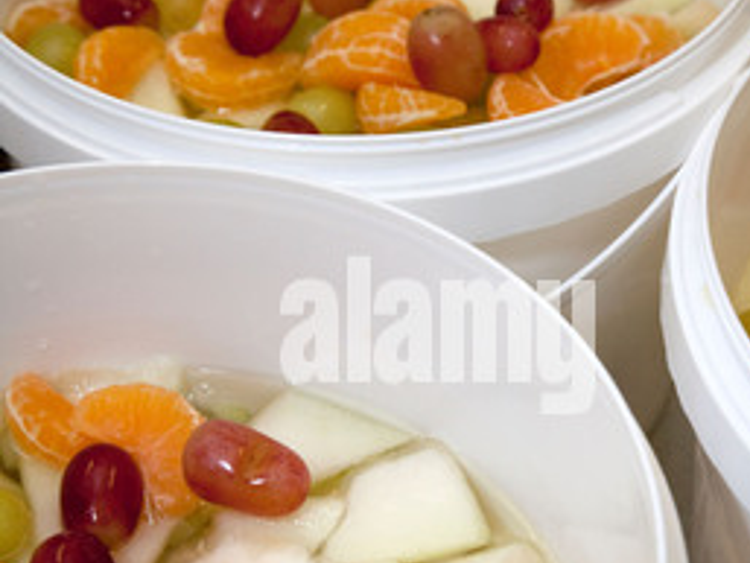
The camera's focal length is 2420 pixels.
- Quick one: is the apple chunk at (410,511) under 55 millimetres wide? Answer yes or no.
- yes
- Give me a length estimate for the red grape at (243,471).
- ~26 millimetres
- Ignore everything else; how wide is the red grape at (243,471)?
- ~16 millimetres
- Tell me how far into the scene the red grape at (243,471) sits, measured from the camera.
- ~491 millimetres
